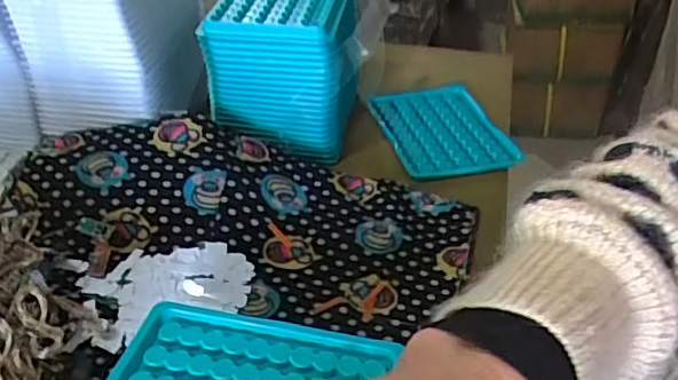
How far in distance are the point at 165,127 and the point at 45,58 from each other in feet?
0.327

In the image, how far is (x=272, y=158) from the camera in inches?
18.08

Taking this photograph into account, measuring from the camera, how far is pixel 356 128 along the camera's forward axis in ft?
1.780

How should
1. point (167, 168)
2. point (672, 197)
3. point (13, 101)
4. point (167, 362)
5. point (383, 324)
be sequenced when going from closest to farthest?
point (672, 197) → point (167, 362) → point (383, 324) → point (167, 168) → point (13, 101)

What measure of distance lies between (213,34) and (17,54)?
141 mm

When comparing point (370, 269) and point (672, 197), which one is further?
point (370, 269)

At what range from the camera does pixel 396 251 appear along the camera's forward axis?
40.8 centimetres

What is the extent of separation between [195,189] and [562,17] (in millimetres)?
1550

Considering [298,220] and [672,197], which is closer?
[672,197]

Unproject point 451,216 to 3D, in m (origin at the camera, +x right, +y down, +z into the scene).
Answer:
(0.077, 0.018, 0.442)

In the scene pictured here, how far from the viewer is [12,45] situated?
0.452m

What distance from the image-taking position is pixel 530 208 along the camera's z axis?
0.927ft

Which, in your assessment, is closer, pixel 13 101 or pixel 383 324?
pixel 383 324

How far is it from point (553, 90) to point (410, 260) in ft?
5.256

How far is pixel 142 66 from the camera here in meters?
0.449

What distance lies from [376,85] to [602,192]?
35.1 cm

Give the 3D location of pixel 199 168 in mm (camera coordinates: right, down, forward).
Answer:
(-92, -14, 429)

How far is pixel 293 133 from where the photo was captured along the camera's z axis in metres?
0.490

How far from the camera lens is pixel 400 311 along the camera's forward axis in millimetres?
369

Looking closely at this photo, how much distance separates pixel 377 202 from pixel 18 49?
27.2 centimetres

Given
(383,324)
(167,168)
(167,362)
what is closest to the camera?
(167,362)

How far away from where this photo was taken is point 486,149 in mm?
521

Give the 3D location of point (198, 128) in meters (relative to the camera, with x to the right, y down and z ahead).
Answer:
(-0.097, -0.042, 0.446)
